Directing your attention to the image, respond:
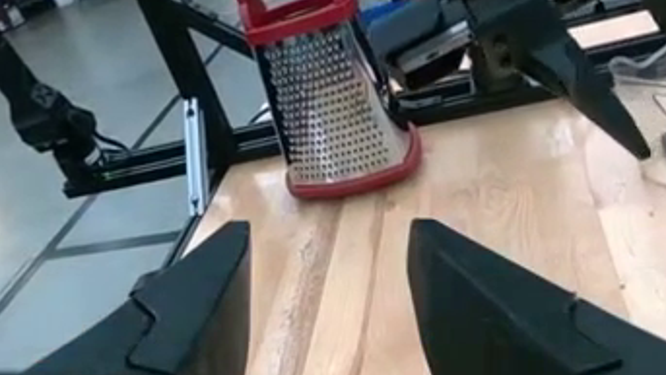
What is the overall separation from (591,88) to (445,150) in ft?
1.519

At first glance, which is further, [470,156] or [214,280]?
[470,156]

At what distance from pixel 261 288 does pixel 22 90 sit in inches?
18.42

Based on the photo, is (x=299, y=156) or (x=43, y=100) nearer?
(x=299, y=156)

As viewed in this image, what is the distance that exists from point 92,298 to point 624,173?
88.30 inches

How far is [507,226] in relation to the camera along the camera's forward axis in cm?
57.6

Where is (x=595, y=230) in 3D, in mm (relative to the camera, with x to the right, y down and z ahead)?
(210, 33, 537)

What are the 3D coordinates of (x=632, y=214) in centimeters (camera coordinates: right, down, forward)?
(24.0, 2.1, 53.9)

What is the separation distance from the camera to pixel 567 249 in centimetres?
52.9

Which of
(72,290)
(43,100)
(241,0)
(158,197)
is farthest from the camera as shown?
(158,197)

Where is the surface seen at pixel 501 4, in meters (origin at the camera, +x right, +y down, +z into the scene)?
(0.069, -0.075, 0.261)

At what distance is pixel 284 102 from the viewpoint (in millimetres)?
672

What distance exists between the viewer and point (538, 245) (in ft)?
1.787

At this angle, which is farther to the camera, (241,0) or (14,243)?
(14,243)

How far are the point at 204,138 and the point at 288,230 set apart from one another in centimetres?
21.9

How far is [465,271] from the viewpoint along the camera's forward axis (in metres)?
0.086

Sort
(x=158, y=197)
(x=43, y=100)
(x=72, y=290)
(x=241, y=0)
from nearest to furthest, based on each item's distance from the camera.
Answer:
(x=241, y=0)
(x=43, y=100)
(x=72, y=290)
(x=158, y=197)

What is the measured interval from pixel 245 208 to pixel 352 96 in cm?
19.9

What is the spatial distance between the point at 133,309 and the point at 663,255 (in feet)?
1.641

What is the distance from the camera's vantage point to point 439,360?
95 mm

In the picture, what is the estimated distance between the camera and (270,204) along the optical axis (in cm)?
74.1

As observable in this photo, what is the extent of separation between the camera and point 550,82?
10.63 inches

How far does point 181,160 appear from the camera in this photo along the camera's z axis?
2.930ft
